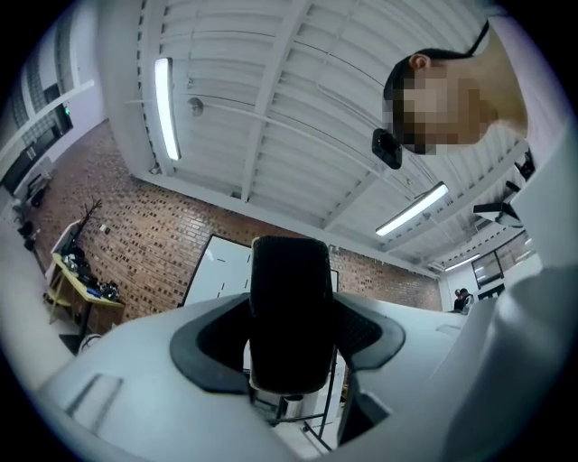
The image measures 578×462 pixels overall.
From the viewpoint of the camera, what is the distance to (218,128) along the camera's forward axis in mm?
1369

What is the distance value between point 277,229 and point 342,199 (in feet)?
3.759

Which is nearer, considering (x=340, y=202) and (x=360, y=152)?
(x=360, y=152)

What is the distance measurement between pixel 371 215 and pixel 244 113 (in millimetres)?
2400

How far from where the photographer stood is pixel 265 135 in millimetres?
1443

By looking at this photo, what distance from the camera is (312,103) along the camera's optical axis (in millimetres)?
1064

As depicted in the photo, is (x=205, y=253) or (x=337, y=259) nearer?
(x=205, y=253)

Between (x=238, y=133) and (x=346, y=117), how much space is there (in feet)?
4.097

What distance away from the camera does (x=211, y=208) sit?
1.895m

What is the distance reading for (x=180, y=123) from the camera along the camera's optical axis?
4.162 ft

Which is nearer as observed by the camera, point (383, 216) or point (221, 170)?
point (221, 170)

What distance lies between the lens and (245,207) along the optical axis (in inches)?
82.89

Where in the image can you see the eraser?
(289, 317)

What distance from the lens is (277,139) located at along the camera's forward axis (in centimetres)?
146.6

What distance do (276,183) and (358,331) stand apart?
83.56 inches

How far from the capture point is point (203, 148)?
1.614 m

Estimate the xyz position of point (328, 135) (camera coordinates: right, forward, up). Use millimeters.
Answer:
(442, 1329, 1055)

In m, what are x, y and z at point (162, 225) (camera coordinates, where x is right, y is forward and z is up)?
(-1.764, 1.490, 0.056)
